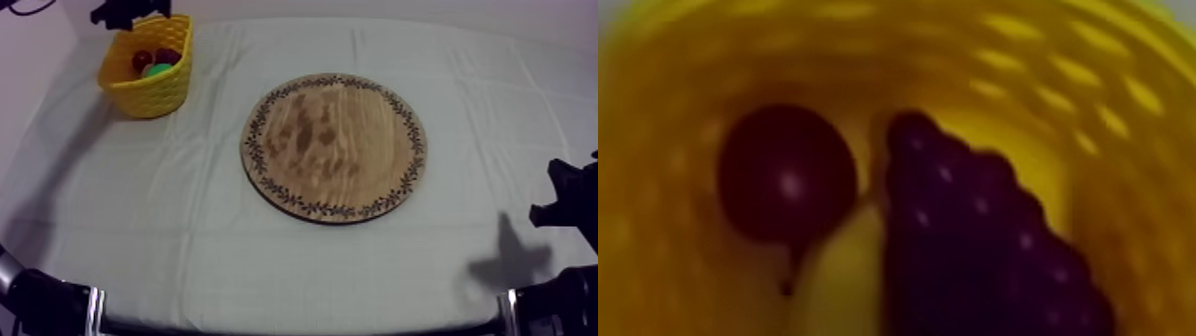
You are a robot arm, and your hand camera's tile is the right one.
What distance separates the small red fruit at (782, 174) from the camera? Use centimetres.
28.7
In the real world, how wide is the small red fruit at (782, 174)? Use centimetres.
5.2
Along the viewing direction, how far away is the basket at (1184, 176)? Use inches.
9.9
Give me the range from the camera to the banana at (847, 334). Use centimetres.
27.8
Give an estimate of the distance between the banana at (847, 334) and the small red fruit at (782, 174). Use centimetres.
6.1
